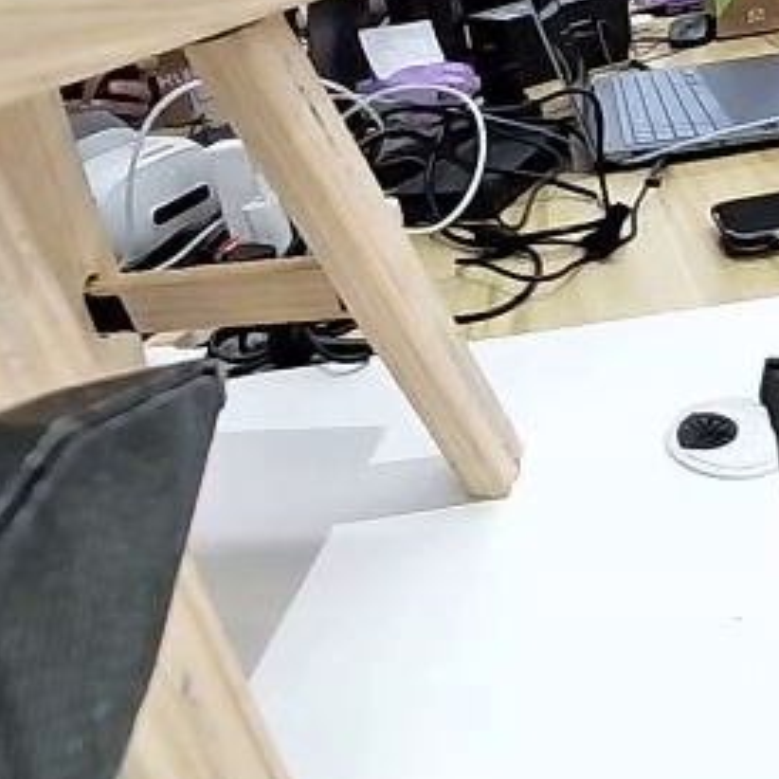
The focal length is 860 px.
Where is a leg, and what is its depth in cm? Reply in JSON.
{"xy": [260, 78], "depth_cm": 26.0}
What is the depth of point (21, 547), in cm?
6.2
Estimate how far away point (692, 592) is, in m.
0.296
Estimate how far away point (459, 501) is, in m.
0.363
